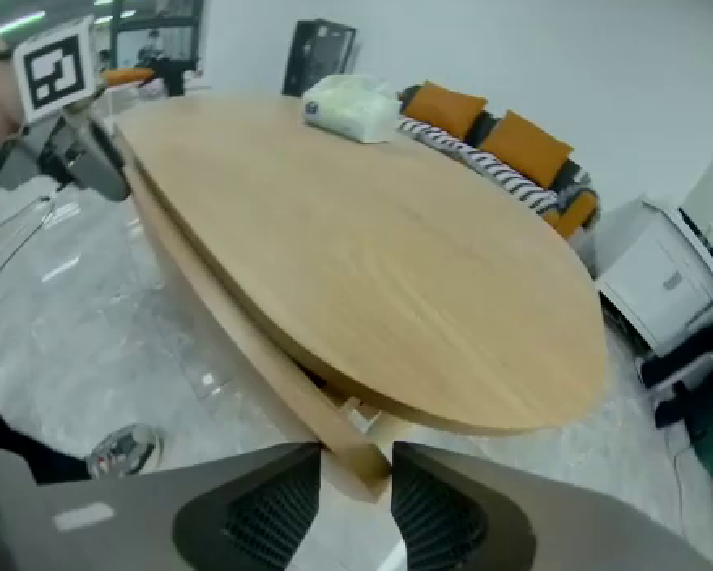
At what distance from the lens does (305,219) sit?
6.41 inches

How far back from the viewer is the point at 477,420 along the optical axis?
3.45 inches

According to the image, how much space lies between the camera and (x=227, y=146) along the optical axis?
24.2 centimetres

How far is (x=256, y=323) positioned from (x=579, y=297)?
0.988 ft

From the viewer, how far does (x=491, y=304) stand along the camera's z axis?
14.9 cm

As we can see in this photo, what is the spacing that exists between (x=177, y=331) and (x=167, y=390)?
0.523ft

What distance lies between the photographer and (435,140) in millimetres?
1388

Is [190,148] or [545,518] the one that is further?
[190,148]

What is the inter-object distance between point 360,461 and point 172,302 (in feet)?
2.34

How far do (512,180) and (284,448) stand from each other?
154.0 cm

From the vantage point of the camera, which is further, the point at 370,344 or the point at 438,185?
the point at 438,185

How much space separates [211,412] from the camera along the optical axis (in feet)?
1.37

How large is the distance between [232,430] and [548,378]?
1.704 ft

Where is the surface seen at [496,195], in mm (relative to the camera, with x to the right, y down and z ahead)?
(233, -157, 377)

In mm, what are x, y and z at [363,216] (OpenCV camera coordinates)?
(5, -52, 184)

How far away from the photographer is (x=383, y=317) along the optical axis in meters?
0.12

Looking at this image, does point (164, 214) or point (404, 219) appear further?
point (404, 219)

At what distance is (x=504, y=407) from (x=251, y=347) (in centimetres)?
12.4

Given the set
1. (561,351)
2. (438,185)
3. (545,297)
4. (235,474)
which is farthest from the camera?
(438,185)

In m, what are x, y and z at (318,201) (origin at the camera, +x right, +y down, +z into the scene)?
(-0.029, -0.064, 0.186)

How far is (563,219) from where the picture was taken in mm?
1034

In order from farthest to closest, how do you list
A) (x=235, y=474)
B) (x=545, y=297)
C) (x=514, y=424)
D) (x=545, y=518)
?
1. (x=545, y=297)
2. (x=514, y=424)
3. (x=235, y=474)
4. (x=545, y=518)

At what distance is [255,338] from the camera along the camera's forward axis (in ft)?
0.37
